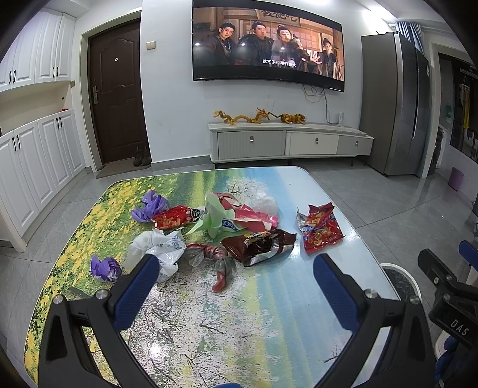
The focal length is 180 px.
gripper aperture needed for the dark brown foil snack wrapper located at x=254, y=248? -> 4.0 cm
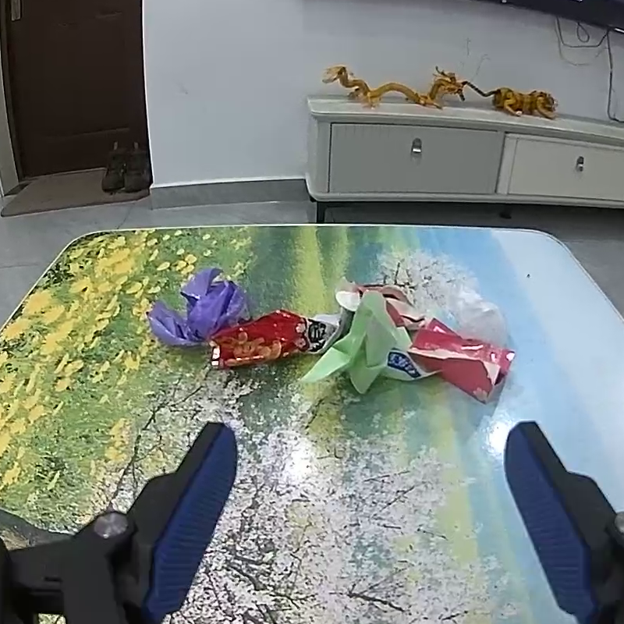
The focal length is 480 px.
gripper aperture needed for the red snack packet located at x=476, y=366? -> 3.3 cm
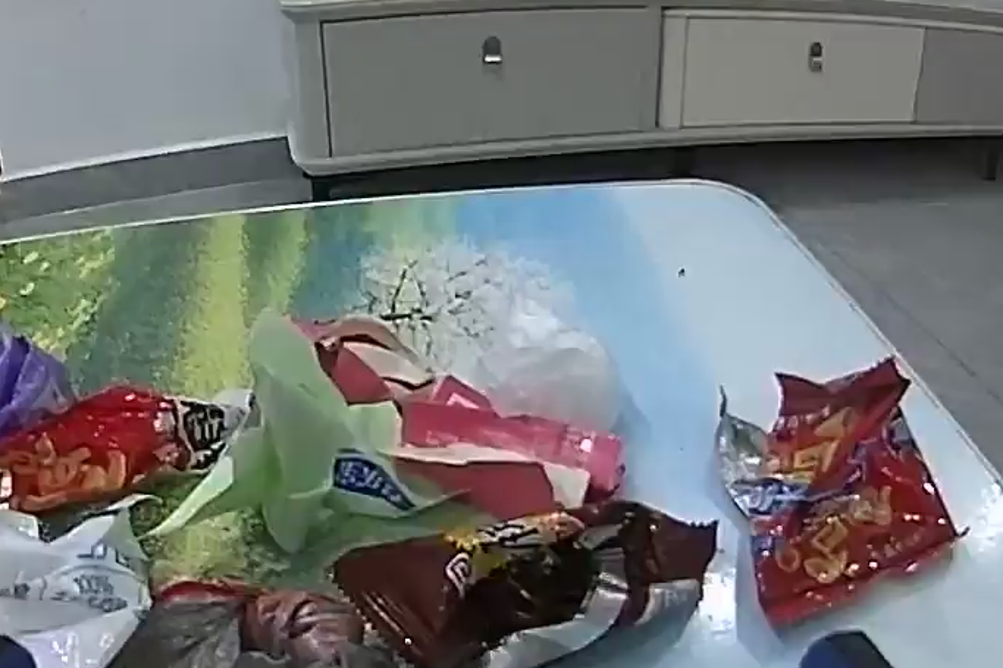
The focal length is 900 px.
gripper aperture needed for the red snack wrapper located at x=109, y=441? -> 3.5 cm
